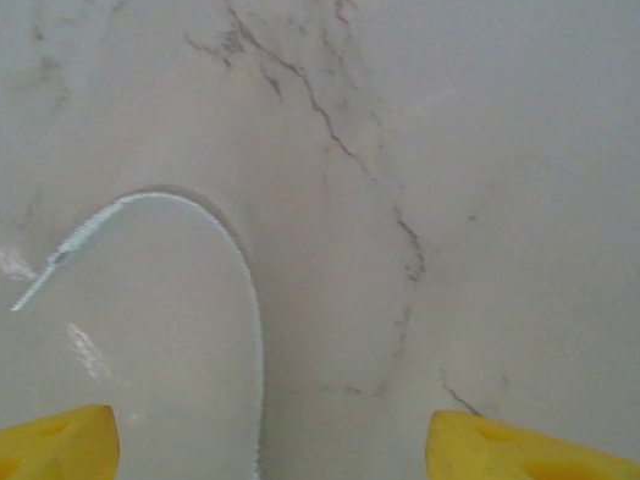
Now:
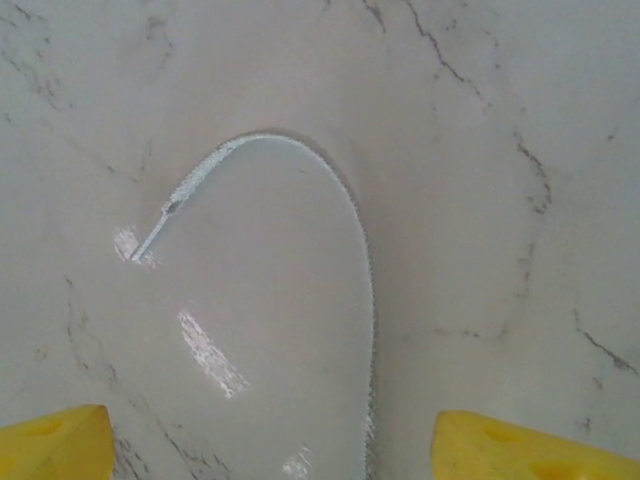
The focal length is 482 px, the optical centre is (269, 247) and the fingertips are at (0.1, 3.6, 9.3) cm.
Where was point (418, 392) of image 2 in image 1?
[305, 447]
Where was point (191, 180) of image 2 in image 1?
[82, 232]
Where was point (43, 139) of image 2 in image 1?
out of view
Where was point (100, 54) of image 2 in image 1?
out of view
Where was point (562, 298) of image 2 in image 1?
[432, 358]
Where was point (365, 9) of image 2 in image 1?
[264, 78]
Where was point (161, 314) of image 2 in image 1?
[43, 368]
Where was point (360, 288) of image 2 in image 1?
[251, 347]
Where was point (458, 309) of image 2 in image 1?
[343, 367]
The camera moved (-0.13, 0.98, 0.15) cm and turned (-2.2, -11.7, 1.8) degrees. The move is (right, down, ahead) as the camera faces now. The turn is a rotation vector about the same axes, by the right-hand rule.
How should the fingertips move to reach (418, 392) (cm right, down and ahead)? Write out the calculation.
In image 1: (305, 447)
Lens distortion: small
Corrected for the turn = (305, 447) rotated by (2.2, 11.7, -1.8) degrees = (412, 430)
Shift in y = 430 − 392 = 38 px
Pixels from centre = 430 − 247 = 183 px
Depth = (focal length × move down − pixels from centre × move ahead) ÷ shift = (482 × 0.98 − 183 × 0.15) ÷ 38 = (472.36 − 27.45) ÷ 38 = 444.91 ÷ 38 = 11.7 cm
Right of the camera = (x − centre x) × depth ÷ focal length = (418 − 269) × 11.7 ÷ 482 = 3.6 cm
Down from the camera = (y − centre y) × depth ÷ focal length = (392 − 247) × 11.7 ÷ 482 = 3.5 cm
From the fingertips = (right, down, depth) − fingertips = (3.6, 3.5, 11.7) − (0.1, 3.6, 9.3) = (3.5, -0.1, 2.4) cm
Between the fingers? no
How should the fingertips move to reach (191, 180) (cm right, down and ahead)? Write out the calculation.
In image 1: (82, 232)
Lens distortion: small
Corrected for the turn = (82, 232) rotated by (2.2, 11.7, -1.8) degrees = (187, 219)
Shift in y = 219 − 180 = 39 px
Pixels from centre = 219 − 247 = -28 px
Depth = (focal length × move down − pixels from centre × move ahead) ÷ shift = (482 × 0.98 − (-28) × 0.15) ÷ 39 = (472.36 − (-4.2)) ÷ 39 = 476.56 ÷ 39 = 12.2 cm
Right of the camera = (x − centre x) × depth ÷ focal length = (191 − 269) × 12.2 ÷ 482 = -2.0 cm
Down from the camera = (y − centre y) × depth ÷ focal length = (180 − 247) × 12.2 ÷ 482 = -1.7 cm
From the fingertips = (right, down, depth) − fingertips = (-2.0, -1.7, 12.2) − (0.1, 3.6, 9.3) = (-2.1, -5.3, 2.9) cm
Between the fingers? no
